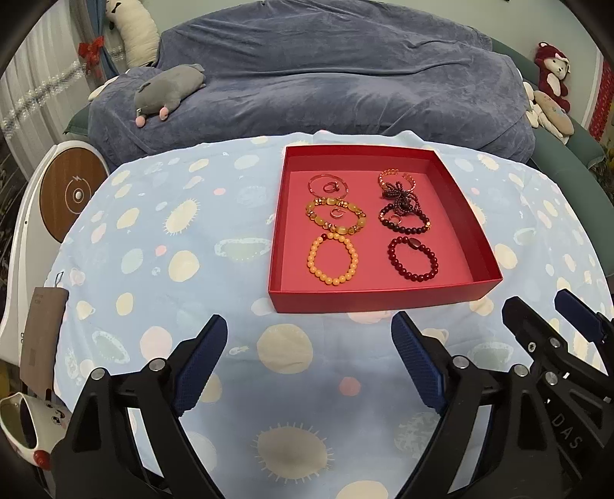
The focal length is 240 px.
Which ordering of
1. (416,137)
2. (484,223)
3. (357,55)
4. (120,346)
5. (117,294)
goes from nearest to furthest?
(120,346) < (117,294) < (484,223) < (416,137) < (357,55)

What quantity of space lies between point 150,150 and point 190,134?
0.228 metres

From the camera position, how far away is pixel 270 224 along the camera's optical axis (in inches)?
12.05

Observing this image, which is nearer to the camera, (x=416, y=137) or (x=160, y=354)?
(x=160, y=354)

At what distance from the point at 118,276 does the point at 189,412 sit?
0.732ft

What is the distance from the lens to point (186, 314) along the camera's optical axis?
0.234 metres

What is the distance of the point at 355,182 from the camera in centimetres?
34.6

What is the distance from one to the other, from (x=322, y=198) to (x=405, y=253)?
0.441 feet

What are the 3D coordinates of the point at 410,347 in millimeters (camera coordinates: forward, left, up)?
(92, -46, -44)

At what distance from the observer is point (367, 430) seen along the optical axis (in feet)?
0.529

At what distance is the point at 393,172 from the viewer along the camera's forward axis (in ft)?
1.163

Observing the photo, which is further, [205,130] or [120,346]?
[205,130]

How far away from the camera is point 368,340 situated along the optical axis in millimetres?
212

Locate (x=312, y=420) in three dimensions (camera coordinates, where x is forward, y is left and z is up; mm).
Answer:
(171, -5, -152)

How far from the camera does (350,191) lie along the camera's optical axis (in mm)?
336

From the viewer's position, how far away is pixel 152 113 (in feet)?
2.499

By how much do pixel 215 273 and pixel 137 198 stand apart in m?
0.277

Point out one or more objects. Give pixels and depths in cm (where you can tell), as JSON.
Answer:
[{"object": "orange bead bracelet", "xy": [333, 260]}, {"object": "blue patterned cloth", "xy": [191, 269], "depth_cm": 26.8}, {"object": "blue blanket", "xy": [326, 76], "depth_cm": 85.6}, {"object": "yellow stone bracelet", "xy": [335, 217]}, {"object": "grey plush toy", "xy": [169, 90], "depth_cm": 72.1}, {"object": "black bead bracelet", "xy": [406, 224]}]
